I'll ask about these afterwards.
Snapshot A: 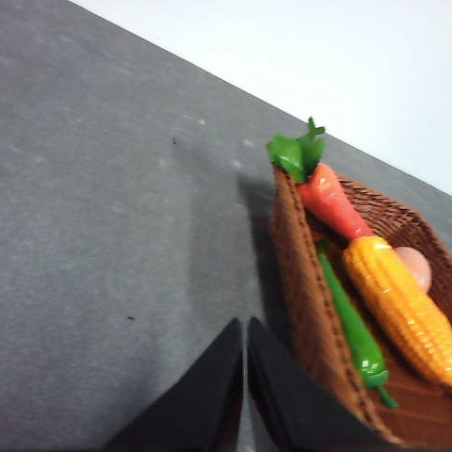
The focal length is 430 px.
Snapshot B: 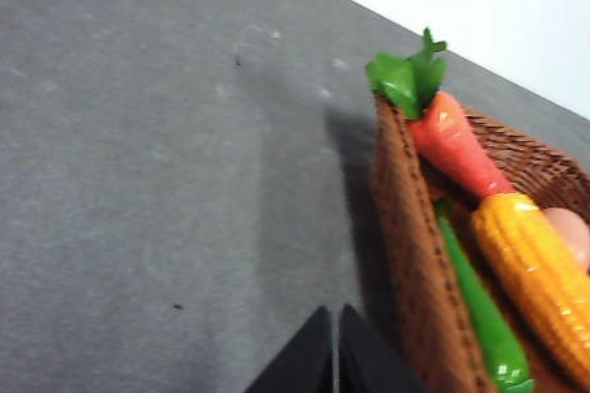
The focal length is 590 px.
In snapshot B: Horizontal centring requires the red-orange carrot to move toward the left.
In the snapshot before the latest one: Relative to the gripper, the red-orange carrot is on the right.
